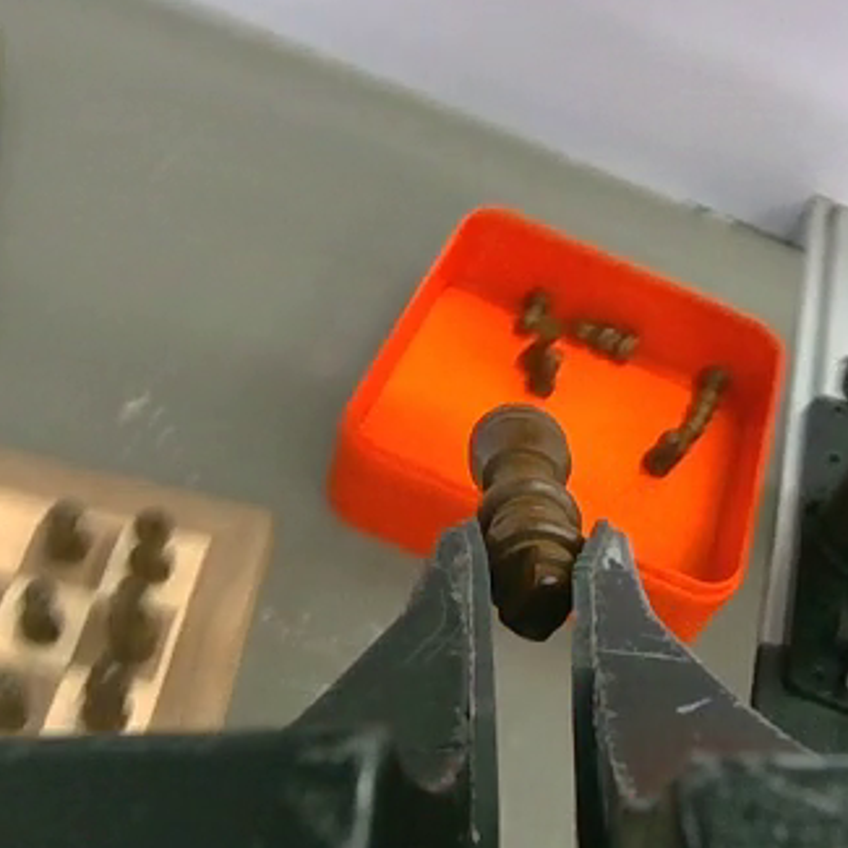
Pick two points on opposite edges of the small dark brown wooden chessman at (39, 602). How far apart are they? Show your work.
Real size ≈ 2.3 cm
Edge pixels: (39, 577), (39, 643)
Apparent size = 643 - 577 = 66 px
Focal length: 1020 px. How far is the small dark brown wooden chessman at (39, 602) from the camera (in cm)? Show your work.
Distance = focal length * real size / apparent size = 1020 * 2.3 / 66 = 35.5 cm
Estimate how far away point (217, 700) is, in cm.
36.9
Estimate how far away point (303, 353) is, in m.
0.517
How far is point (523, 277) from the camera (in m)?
0.571
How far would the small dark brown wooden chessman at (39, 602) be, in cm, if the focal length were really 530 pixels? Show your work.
Distance = focal length * real size / apparent size = 530 * 2.3 / 66 = 18.5 cm
